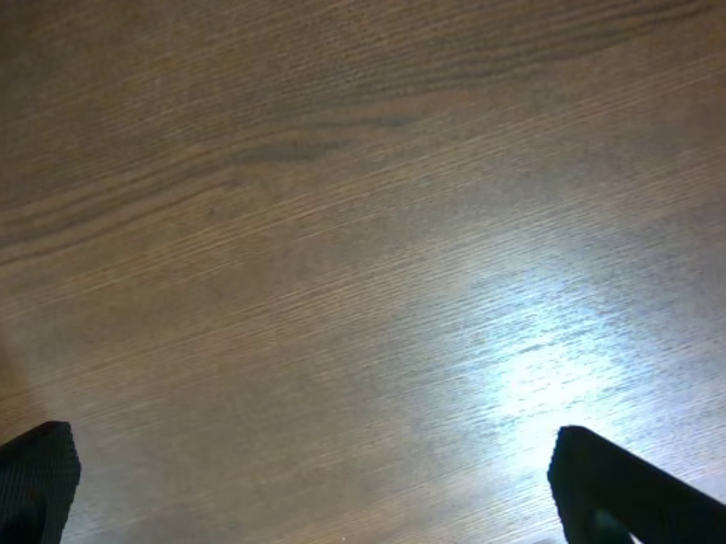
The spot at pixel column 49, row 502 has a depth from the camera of 0.080 m.
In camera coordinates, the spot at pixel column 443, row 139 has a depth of 0.272 m.
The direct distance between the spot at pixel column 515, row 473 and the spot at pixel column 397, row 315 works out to 0.139 m.
